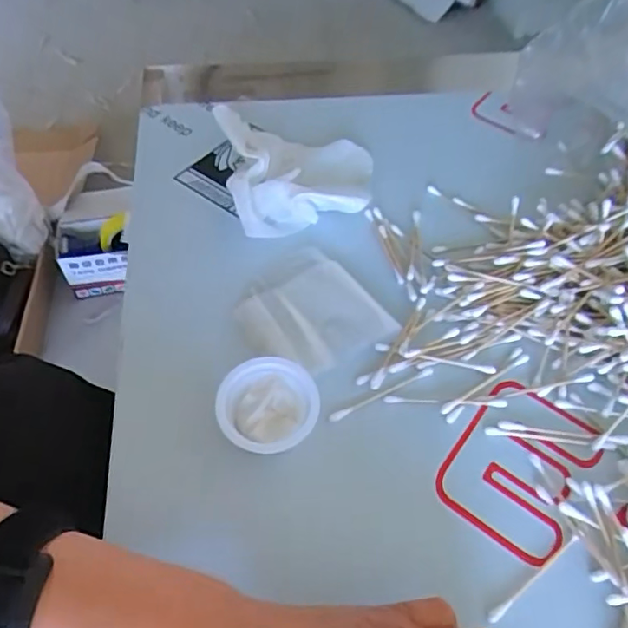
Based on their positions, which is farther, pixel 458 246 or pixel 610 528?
pixel 458 246

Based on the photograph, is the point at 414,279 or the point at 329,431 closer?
the point at 329,431

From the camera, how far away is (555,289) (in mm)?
366

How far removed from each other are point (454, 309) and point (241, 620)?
22.6 cm

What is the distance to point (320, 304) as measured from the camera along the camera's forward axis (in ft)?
1.200

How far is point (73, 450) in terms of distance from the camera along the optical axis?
0.344 metres

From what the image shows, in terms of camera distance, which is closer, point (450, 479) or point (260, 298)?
point (450, 479)

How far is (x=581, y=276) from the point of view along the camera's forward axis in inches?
14.37

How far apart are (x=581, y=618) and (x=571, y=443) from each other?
0.090m

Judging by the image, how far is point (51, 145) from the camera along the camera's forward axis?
1078 mm

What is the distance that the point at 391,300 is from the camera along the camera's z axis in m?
0.432

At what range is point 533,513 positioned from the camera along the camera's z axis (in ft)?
0.987

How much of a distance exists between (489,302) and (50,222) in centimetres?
78.0

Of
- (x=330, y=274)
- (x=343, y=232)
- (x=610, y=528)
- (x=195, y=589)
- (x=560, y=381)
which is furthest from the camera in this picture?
(x=343, y=232)

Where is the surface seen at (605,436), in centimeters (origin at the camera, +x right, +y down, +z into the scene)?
(16.4, 6.9, 31.6)

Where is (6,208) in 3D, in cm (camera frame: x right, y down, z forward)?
(-45.1, -15.5, 82.4)

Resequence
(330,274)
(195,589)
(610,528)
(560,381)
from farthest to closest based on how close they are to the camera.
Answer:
(330,274), (560,381), (610,528), (195,589)

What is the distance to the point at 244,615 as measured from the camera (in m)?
0.218

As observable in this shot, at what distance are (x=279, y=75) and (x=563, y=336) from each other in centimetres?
35.5

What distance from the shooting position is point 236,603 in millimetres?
223

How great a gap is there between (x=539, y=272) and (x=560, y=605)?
0.197 meters

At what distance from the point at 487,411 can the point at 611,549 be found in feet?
0.296

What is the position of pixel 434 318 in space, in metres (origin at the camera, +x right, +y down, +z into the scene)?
(0.078, 0.003, 0.364)
